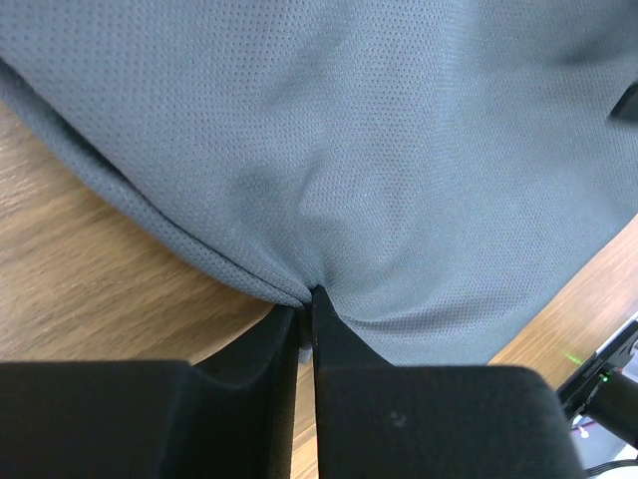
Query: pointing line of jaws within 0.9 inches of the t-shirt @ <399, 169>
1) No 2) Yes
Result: 1)
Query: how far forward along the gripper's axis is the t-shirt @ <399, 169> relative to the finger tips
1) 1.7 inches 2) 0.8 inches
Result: 2)
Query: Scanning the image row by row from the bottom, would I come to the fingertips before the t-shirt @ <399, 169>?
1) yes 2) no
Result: 1)
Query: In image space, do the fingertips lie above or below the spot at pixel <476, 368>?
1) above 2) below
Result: 1)
